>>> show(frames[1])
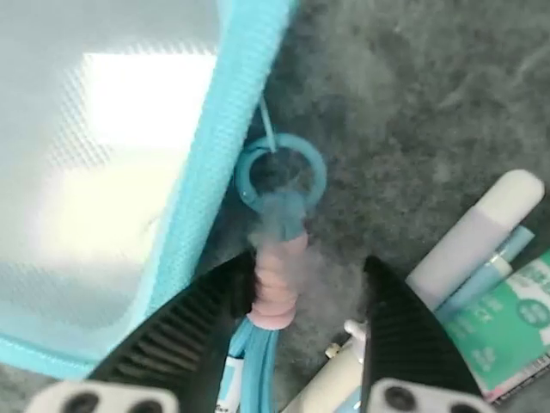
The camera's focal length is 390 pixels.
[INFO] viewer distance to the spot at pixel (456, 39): 4.1 inches
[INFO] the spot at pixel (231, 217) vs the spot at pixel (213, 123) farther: the spot at pixel (231, 217)
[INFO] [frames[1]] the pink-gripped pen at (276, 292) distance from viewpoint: 5.1 inches
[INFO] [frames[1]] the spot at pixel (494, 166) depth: 4.4 inches
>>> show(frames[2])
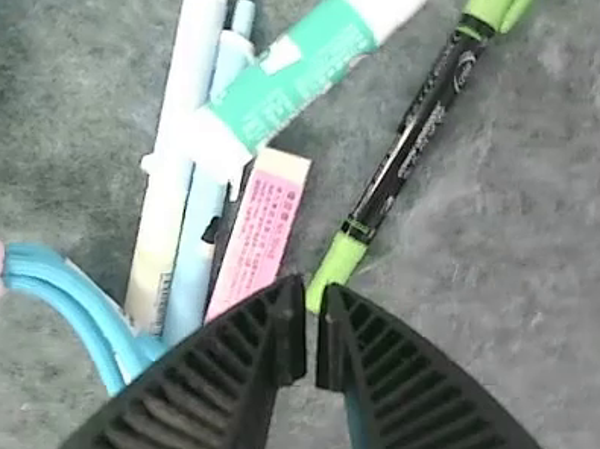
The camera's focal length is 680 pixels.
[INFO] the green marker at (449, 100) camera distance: 8.0 inches
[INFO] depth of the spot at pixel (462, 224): 8.4 inches
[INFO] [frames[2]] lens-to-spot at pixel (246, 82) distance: 7.5 inches
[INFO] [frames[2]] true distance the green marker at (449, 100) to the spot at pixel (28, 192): 5.2 inches
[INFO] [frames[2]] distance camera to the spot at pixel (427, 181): 8.4 inches
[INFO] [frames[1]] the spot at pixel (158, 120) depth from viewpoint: 4.5 inches
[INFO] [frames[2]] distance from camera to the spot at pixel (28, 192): 8.7 inches
